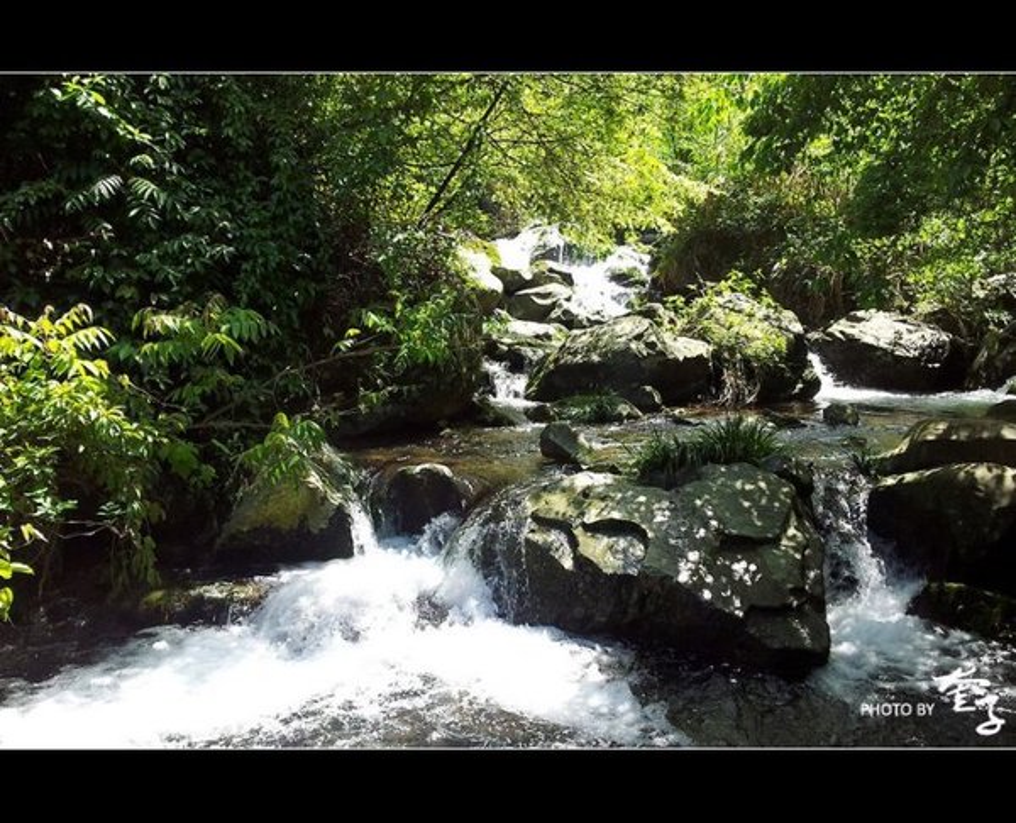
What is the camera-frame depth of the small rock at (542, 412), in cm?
777.7
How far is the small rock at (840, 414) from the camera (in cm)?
687.9
